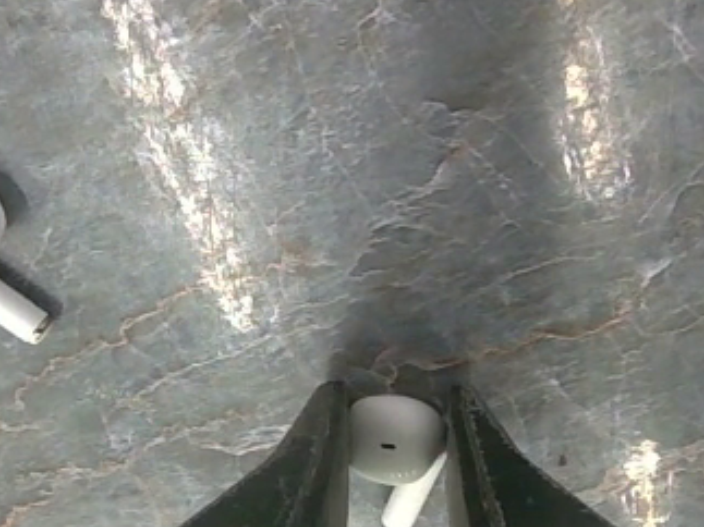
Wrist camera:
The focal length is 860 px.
The spot at (502, 160) is at a depth of 13.0 centimetres.
The spot at (297, 401) is at a depth of 15.3 centimetres.
The estimated distance from the spot at (297, 401) to the spot at (563, 25) is 7.8 centimetres.
From where the picture was taken, the spot at (447, 525) is about 16.2 centimetres away.
From the lens, the spot at (463, 218) is about 13.5 centimetres away.
The Euclidean distance from the spot at (256, 258) to the spot at (280, 386) measures 2.5 centimetres.
